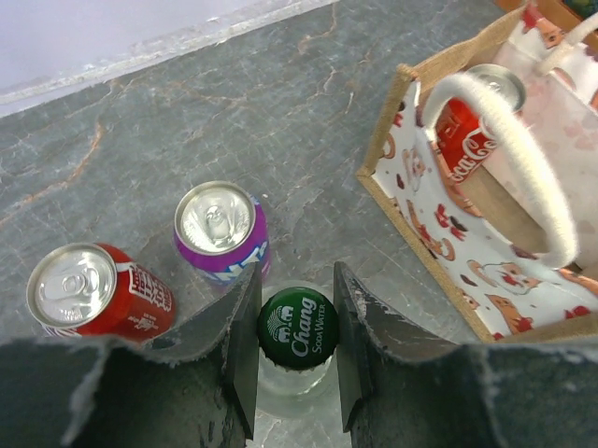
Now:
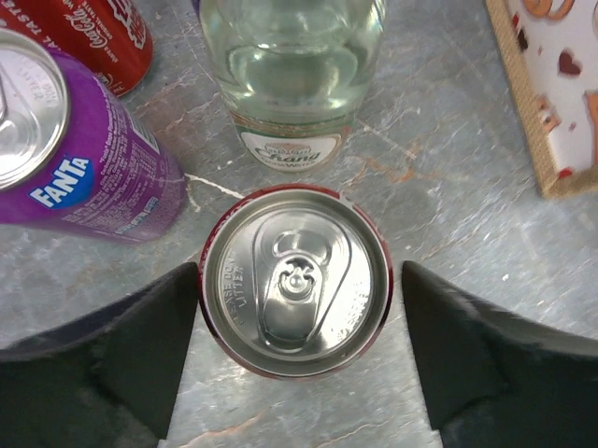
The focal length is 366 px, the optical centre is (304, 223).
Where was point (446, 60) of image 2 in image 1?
[373, 259]
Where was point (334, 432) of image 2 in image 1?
out of view
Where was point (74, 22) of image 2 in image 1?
[138, 326]
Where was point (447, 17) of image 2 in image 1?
[366, 229]
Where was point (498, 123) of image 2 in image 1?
[419, 296]
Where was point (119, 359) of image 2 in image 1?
on the gripper
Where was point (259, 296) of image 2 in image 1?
out of view
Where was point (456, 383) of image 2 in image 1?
on the gripper
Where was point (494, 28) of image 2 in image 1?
[399, 230]
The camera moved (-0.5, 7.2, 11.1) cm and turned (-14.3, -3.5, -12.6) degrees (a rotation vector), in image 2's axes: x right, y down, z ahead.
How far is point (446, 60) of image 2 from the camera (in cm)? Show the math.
In image 1: (373, 259)
Lens distortion: small
With the camera's turn undone = (373, 259) rotated by (14.3, 3.5, 12.6) degrees = (397, 185)
Disparity in y = 185 - 60 = 125 px
Pixels from centre = 185 - 223 = -38 px
Depth = (focal length × move down - pixels from centre × move ahead) / disparity = (366 × 7.2 - (-38) × 11.1) / 125 = (2635.2 - (-421.8)) / 125 = 3057 / 125 = 24.5 cm
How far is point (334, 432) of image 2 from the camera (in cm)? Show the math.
In image 1: out of view, so can't triangulate
Depth by eye ≈ 20.5 cm
